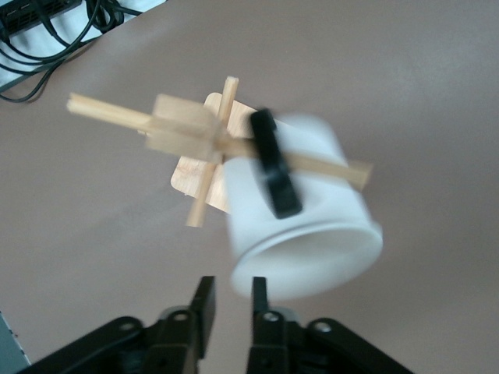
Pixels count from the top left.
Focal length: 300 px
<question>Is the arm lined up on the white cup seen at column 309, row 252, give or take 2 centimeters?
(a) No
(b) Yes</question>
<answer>(a)</answer>
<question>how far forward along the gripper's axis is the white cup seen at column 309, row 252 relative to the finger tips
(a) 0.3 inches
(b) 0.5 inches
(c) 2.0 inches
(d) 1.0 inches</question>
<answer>(c)</answer>
